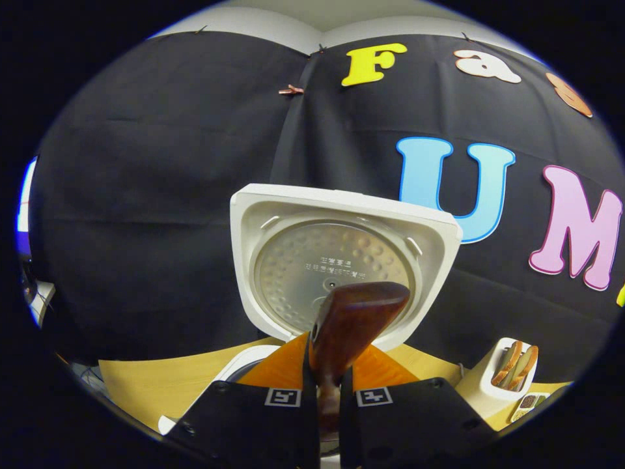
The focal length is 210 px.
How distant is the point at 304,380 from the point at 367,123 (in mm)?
679

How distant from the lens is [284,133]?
70.7 centimetres

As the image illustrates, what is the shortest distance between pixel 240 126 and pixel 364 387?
991 millimetres

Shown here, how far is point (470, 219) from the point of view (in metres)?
0.39

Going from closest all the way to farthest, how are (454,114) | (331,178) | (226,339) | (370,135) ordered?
(454,114), (370,135), (331,178), (226,339)

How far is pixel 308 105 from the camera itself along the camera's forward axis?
2.098ft

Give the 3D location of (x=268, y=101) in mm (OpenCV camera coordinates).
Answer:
(-200, -649, 701)

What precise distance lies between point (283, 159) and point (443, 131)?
0.55 metres

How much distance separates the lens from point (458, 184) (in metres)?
0.42

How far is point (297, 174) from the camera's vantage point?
714 mm

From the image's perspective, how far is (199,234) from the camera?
0.77 metres

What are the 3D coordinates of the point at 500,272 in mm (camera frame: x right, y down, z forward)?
(442, 99, 327)

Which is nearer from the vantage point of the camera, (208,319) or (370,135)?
(370,135)

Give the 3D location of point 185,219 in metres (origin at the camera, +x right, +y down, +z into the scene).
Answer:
(-0.513, -0.073, 0.718)

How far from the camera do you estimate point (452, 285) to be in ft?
1.36

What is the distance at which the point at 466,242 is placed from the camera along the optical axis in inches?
15.42

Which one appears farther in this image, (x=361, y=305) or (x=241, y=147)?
(x=241, y=147)

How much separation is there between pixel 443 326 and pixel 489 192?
41.0 centimetres

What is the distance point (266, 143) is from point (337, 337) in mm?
881

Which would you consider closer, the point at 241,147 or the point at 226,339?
the point at 241,147

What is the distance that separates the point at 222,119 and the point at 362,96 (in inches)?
22.98

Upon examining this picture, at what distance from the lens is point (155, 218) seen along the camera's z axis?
0.62 meters

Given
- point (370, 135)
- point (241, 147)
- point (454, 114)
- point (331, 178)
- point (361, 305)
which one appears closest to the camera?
point (361, 305)
